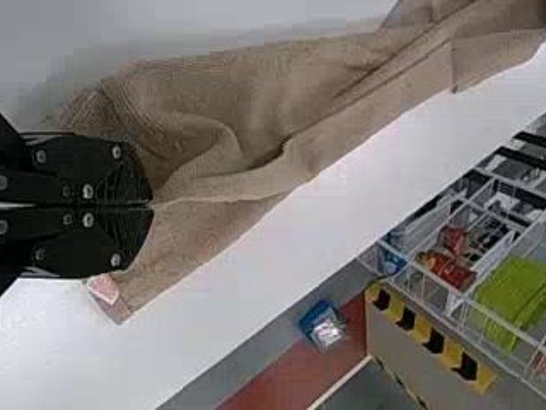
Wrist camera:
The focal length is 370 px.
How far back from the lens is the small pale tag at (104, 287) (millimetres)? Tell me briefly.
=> Looks like 262mm.
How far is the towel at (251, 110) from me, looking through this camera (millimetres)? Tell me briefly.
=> Roughly 283mm from the viewpoint.
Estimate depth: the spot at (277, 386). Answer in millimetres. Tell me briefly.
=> Looks like 2192mm.
